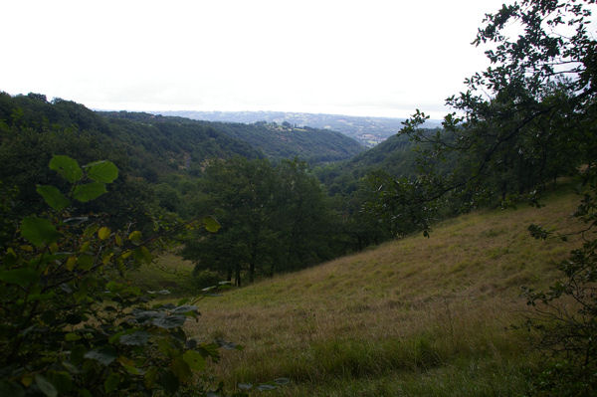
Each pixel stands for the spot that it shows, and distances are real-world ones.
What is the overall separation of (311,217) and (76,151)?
19594 mm

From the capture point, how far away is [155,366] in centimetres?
111

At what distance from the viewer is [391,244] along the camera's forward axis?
24656mm

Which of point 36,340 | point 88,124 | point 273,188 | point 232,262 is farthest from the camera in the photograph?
point 88,124

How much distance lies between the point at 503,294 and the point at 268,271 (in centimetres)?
2023

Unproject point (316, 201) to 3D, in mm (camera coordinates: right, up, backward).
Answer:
(1811, -294, -28547)

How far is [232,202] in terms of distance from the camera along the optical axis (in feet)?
79.5

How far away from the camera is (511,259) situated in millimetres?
11031

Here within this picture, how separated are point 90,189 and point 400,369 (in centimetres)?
371

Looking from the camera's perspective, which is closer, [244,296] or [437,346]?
[437,346]

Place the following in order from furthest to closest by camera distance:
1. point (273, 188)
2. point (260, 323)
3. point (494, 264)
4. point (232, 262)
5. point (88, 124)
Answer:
1. point (88, 124)
2. point (273, 188)
3. point (232, 262)
4. point (494, 264)
5. point (260, 323)

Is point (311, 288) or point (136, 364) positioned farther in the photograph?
point (311, 288)

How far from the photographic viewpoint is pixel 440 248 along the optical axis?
16.0 metres

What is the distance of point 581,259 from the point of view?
2771 mm

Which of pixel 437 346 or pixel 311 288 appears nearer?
pixel 437 346

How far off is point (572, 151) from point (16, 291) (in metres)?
4.72

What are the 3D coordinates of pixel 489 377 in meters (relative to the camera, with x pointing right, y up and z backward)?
(1.86, -1.75, -2.83)

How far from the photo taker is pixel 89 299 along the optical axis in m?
1.28

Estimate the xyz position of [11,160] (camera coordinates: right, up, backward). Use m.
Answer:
(-15.75, 2.07, -15.91)

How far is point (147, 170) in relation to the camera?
77.1 metres

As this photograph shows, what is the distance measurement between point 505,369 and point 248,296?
13187 mm

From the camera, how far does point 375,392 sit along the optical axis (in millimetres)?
2707

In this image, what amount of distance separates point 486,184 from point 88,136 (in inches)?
1112
